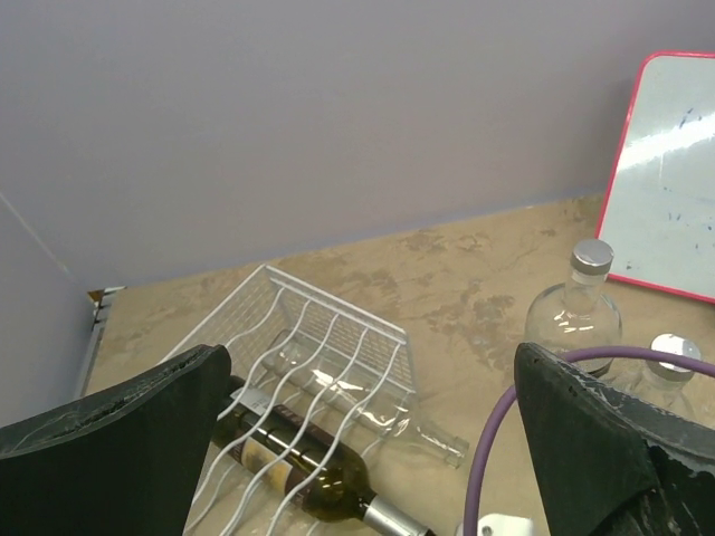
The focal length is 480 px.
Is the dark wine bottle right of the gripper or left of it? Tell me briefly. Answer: Looks like left.
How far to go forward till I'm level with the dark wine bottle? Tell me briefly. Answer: The dark wine bottle: 6.8 cm.
